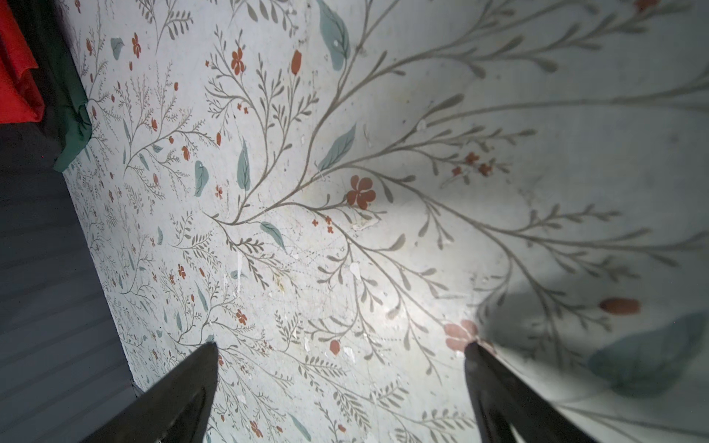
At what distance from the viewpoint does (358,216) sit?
0.403ft

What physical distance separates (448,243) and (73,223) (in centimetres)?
81.1

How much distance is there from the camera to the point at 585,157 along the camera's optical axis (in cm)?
7.3

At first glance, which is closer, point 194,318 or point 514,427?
point 514,427

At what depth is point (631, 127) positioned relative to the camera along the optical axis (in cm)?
6.6

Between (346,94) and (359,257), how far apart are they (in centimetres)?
7.3

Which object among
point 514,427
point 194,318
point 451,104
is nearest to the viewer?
point 514,427

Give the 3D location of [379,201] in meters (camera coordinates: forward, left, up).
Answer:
(0.115, -0.016, 0.006)

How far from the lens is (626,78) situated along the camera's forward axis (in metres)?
0.07

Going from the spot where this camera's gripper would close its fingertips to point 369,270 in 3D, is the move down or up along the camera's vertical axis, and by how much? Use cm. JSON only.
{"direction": "up", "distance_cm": 2.5}

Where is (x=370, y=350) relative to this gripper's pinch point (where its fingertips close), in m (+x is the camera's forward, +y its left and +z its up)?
(0.044, -0.016, -0.019)

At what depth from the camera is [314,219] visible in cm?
14.0

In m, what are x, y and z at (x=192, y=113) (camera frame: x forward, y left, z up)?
(0.186, 0.112, 0.072)

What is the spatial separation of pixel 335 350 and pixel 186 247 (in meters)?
0.18

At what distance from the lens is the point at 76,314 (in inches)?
22.08

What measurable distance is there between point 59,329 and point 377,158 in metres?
0.81

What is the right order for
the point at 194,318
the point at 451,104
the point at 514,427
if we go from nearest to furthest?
the point at 514,427
the point at 451,104
the point at 194,318

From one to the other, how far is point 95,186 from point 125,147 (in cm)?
18.1

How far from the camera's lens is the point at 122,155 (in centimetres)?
29.2

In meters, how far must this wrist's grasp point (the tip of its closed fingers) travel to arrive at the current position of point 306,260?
0.07

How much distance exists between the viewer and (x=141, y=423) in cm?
6.1

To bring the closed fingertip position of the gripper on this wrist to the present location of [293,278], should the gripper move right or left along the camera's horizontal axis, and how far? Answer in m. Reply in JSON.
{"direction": "left", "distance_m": 0.032}

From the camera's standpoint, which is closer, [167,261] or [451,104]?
[451,104]

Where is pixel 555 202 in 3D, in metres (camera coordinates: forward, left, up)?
(0.079, -0.068, 0.004)

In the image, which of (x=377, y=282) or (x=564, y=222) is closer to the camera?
(x=564, y=222)

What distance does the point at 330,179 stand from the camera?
12.8 centimetres

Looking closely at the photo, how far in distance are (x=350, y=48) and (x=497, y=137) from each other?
0.07 metres
